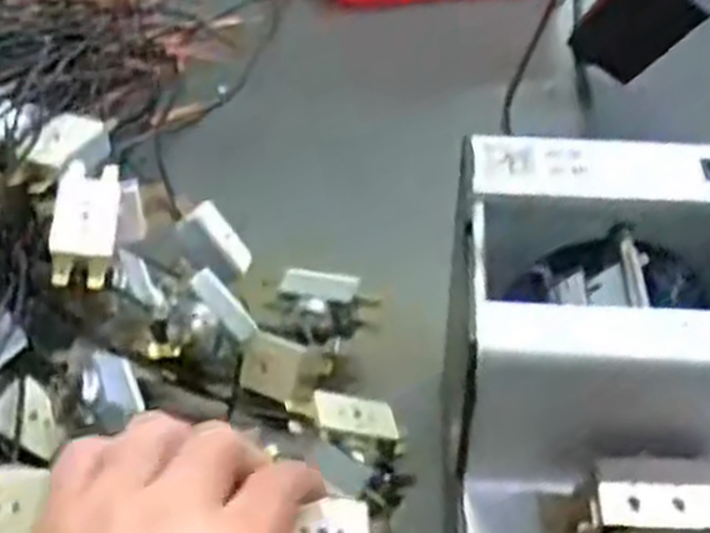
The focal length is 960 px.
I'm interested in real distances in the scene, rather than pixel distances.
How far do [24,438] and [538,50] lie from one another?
451 mm

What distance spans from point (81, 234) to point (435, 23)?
0.378 m

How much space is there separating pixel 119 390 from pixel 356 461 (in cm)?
10.6

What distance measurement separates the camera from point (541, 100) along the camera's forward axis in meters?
0.653

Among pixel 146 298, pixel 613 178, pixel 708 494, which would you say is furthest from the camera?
pixel 146 298

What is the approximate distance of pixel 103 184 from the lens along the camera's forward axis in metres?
0.454

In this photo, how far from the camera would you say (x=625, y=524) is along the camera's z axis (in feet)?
1.009

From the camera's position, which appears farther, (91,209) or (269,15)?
(269,15)

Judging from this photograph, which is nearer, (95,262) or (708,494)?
(708,494)

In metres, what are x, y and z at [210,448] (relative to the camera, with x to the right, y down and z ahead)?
(-0.048, 0.060, 0.323)

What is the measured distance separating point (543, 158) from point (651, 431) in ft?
0.375

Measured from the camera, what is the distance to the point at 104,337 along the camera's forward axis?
1.511 feet

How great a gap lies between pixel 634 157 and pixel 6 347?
0.283m

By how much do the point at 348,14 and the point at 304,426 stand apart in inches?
15.36

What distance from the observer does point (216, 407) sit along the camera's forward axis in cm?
44.5

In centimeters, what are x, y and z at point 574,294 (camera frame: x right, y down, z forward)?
(8.3, 1.1, 36.1)

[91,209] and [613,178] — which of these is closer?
[613,178]

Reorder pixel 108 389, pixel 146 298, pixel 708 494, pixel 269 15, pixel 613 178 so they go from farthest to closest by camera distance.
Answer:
pixel 269 15
pixel 146 298
pixel 108 389
pixel 613 178
pixel 708 494

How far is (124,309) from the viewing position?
45.1cm

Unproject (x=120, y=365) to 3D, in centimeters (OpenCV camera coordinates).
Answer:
(-10.3, 4.4, 43.0)

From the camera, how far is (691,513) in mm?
307

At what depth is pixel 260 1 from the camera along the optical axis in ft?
2.337

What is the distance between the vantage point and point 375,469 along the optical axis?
392 mm
